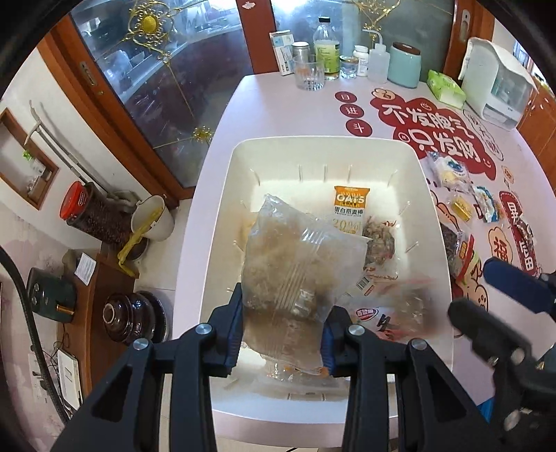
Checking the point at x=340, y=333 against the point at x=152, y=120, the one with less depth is the point at x=340, y=333.
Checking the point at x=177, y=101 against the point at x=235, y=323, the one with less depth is the point at x=235, y=323.
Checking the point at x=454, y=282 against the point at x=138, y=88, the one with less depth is the point at x=454, y=282.
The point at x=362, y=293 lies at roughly 0.227m from the camera.
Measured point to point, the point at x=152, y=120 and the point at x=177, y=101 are 0.168m apart.
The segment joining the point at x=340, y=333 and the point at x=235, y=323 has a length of 0.043m.
